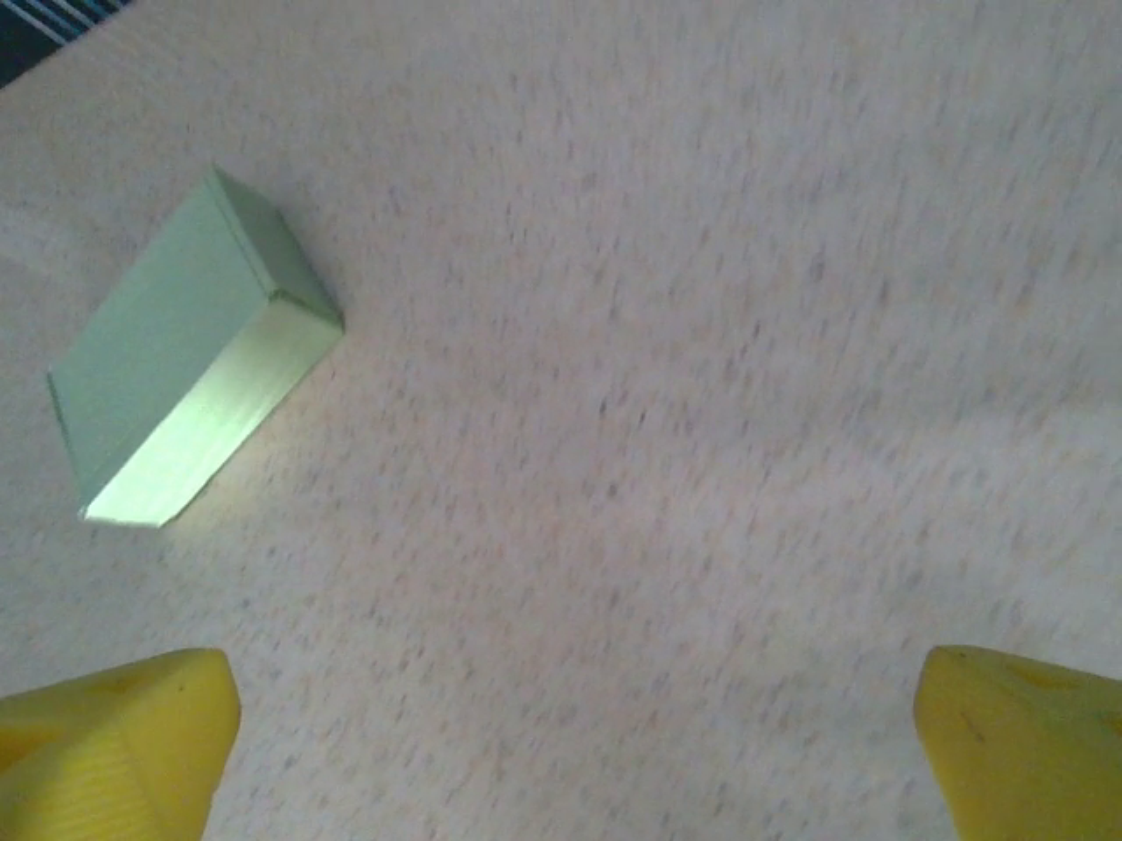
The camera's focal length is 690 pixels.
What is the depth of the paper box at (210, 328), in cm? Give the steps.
True size ≈ 16.0 cm
Endpoints: (77, 484), (291, 234)
Apparent size = √((291 − 77)² + (484 − 234)²) = 329 px
Distance from the camera = focal length × true size / apparent size = 690 × 16.0 / 329 = 33.6 cm
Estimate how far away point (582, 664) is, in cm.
23.7
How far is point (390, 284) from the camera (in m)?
0.321
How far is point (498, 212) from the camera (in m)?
0.300
